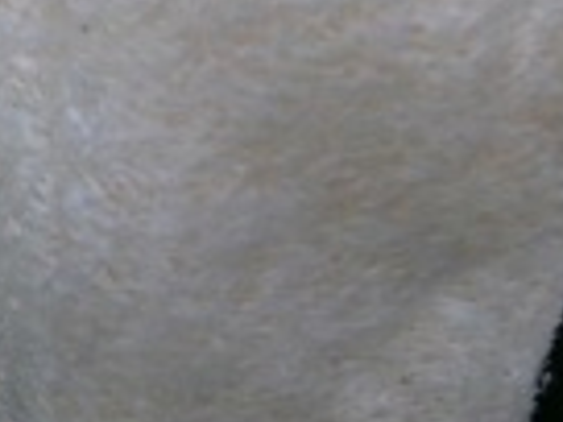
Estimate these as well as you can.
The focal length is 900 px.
[request] How far is the loofah sponge located at (258, 299) from me, looking through this camera, in inches?
[reply] about 2.4 inches
[request] Estimate depth: the spot at pixel (238, 246). (in inches)
[reply] about 2.3 inches
[request] How far does the spot at pixel (308, 353) lie from the point of view of this shot, in inches?
[reply] about 2.5 inches
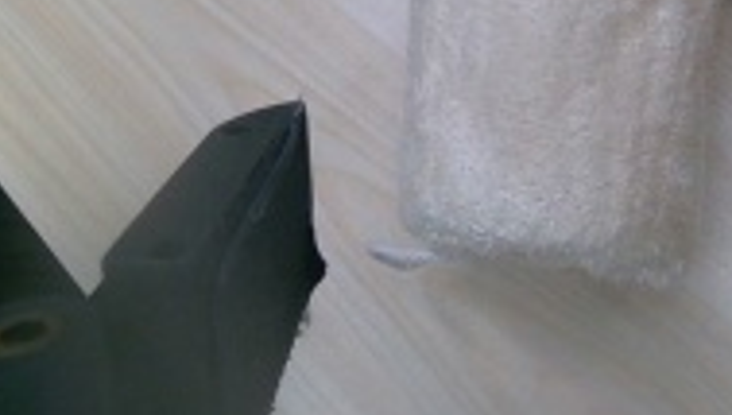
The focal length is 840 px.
[request] How far is the roll located at (563, 60) from me, looking through this camera, in inches?
[reply] about 5.5 inches
[request] Estimate depth: the spot at pixel (431, 48). (in inches)
[reply] about 6.1 inches
[request] How far does the spot at pixel (207, 366) lie from the point of view of this shot, in inches?
[reply] about 2.8 inches
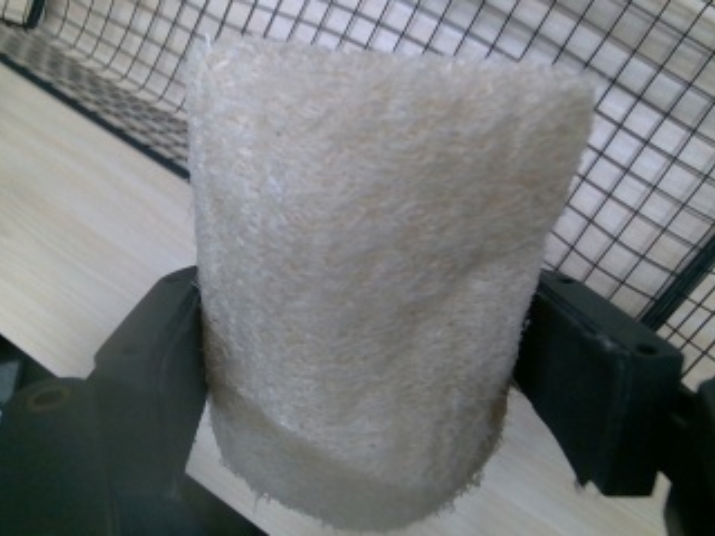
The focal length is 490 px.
[request] How far is the spot at pixel (398, 262) from me, looking through this camera, in inches?
[reply] about 2.4 inches
[request] Estimate depth: the spot at pixel (637, 61). (in inches)
[reply] about 8.2 inches
[request] How far does the sponge located at (372, 257) lie from the point of view of this shot, in inches?
[reply] about 2.3 inches
